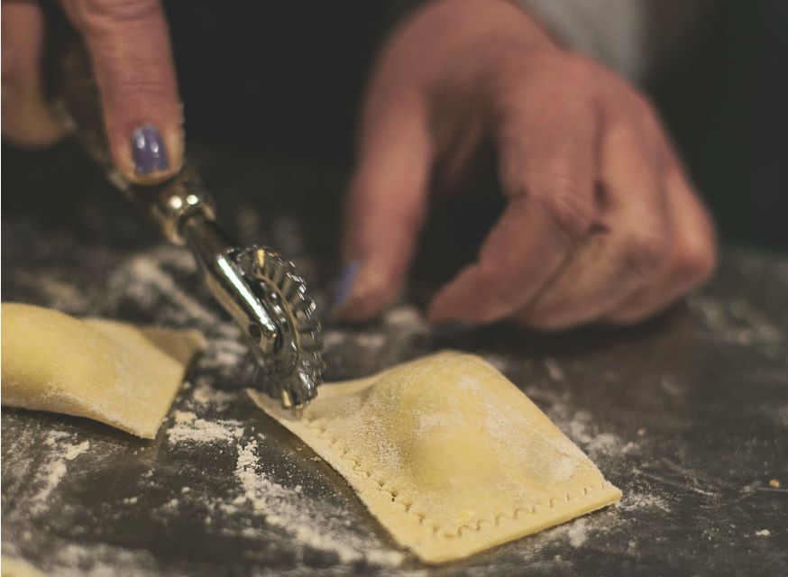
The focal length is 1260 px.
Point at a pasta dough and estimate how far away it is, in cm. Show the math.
Position in the image: (447, 454)
Edge pixels: (250, 392), (615, 500)
Span in the image = √((615 - 250)² + (500 - 392)²) = 381 px
True span ≈ 8.0 cm
Depth = focal length × true span / span in the image = 1260 × 8.0 / 381 = 26.5 cm
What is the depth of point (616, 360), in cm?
33.3
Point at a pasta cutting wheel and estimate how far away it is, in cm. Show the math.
Position in the image: (212, 248)
Edge pixels: (58, 53), (320, 380)
Span in the image = √((320 - 58)² + (380 - 53)²) = 419 px
True span ≈ 9.5 cm
Depth = focal length × true span / span in the image = 1260 × 9.5 / 419 = 28.6 cm
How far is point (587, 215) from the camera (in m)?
0.322
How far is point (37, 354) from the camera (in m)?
0.275
